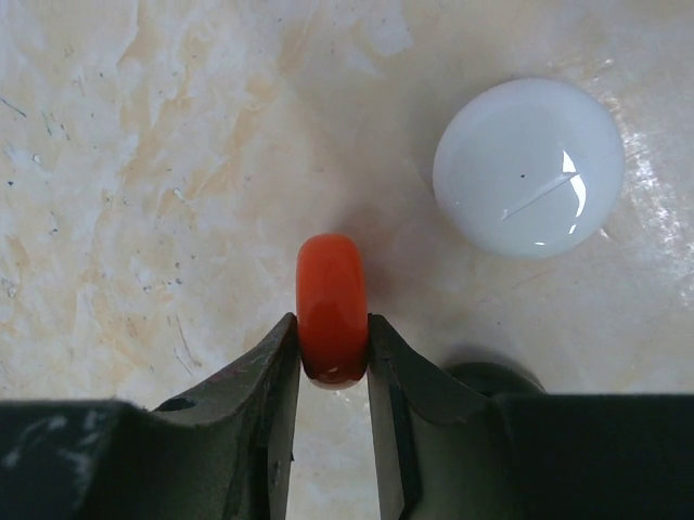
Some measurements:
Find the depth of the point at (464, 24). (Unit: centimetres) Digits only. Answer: 12.4
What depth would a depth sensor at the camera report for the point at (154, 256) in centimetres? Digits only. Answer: 19.1
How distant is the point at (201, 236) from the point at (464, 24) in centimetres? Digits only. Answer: 12.5
